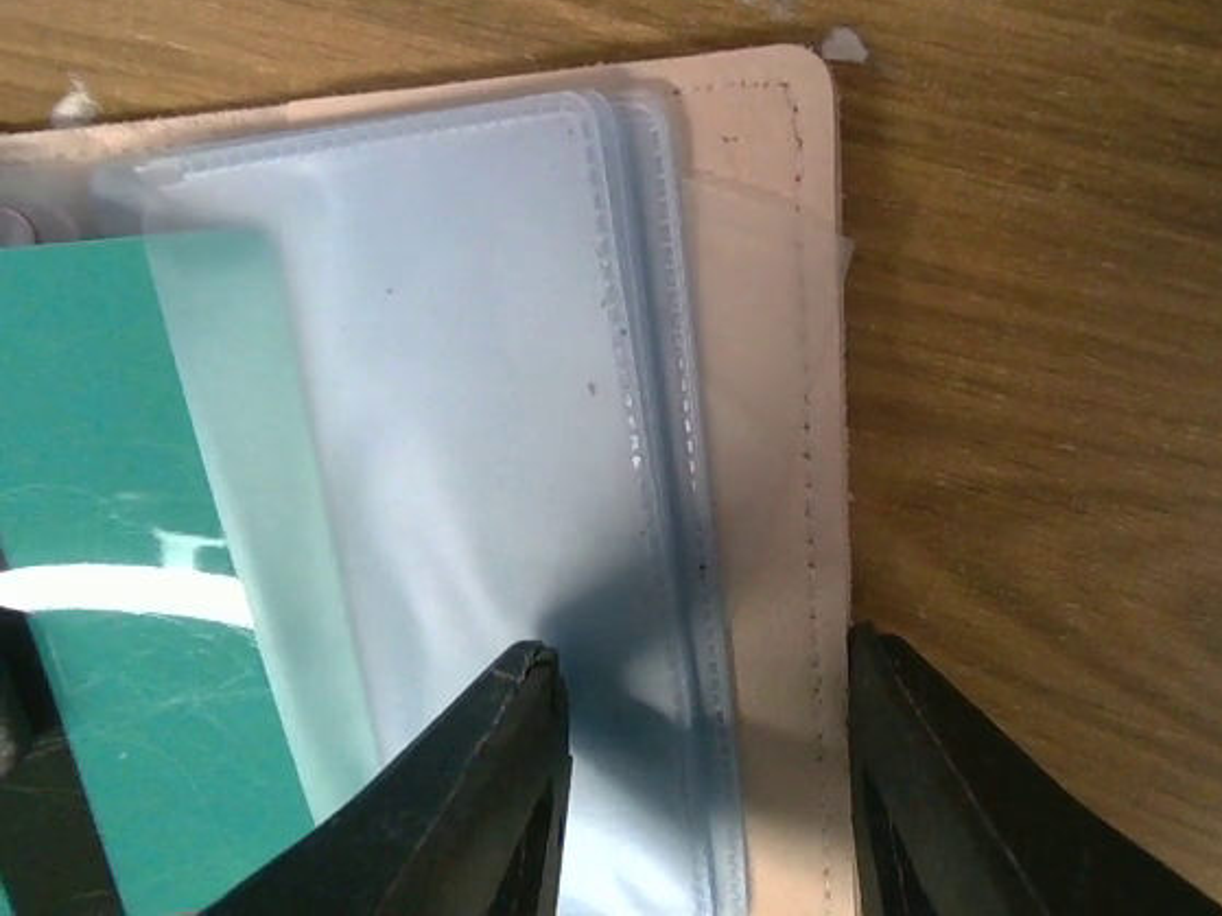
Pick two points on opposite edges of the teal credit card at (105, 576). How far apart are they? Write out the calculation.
Actual size ≈ 2.3 cm
Edge pixels: (31, 598), (226, 542)
Size in pixels = √((226 − 31)² + (598 − 542)²) = 203 px
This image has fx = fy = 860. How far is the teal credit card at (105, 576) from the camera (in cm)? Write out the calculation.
Depth = focal length × actual size ÷ size in pixels = 860 × 2.3 ÷ 203 = 9.7 cm
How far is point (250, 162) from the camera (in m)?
0.094
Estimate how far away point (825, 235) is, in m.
0.085
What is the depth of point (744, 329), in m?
0.087
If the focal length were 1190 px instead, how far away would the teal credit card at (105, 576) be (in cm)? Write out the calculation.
Depth = focal length × actual size ÷ size in pixels = 1190 × 2.3 ÷ 203 = 13.5 cm
